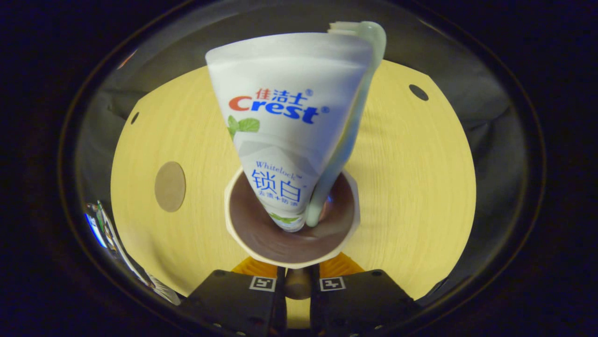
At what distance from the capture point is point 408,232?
6.46 inches

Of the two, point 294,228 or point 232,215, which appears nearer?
point 232,215

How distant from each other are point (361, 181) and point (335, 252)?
130mm

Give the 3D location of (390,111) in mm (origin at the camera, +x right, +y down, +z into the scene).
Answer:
(154, -117, 200)

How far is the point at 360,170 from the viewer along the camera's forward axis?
18.4 centimetres

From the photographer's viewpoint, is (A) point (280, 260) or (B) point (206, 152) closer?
(A) point (280, 260)

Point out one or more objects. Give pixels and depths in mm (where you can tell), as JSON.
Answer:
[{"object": "round brown coaster", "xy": [170, 186]}, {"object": "pale green toothbrush", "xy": [347, 135]}, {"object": "white toothpaste tube", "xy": [284, 126]}, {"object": "cream cup", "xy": [347, 224], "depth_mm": 79}]

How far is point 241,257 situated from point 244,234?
135mm

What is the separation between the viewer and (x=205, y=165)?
0.189 metres

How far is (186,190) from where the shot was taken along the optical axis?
0.183 m

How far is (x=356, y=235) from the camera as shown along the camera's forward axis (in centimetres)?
16.9

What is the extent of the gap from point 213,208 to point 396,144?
11.31 inches

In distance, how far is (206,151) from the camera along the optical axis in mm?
193

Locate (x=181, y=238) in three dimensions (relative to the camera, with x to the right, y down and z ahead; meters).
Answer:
(-0.198, 0.126, 0.168)

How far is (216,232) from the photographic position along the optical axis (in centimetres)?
17.2

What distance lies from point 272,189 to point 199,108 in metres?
0.270

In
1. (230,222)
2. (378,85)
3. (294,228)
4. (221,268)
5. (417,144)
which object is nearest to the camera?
(230,222)

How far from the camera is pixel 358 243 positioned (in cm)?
16.6
